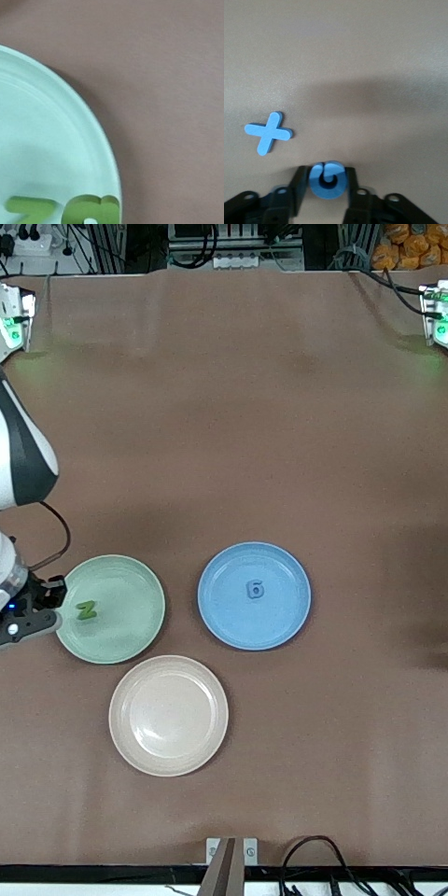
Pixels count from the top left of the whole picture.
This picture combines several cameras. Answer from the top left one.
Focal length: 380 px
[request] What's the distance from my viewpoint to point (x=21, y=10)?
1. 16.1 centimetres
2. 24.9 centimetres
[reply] 2. 24.9 centimetres
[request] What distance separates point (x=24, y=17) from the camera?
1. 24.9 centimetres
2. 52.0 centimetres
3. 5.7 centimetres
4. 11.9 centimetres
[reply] 1. 24.9 centimetres
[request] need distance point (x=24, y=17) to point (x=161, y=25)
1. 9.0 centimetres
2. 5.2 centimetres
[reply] 1. 9.0 centimetres
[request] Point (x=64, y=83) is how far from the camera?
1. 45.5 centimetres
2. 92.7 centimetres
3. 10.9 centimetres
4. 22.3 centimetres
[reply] 4. 22.3 centimetres
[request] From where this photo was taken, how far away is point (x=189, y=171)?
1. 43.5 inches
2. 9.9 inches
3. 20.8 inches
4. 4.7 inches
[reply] 2. 9.9 inches
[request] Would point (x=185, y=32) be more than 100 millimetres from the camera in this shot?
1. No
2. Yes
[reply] 2. Yes
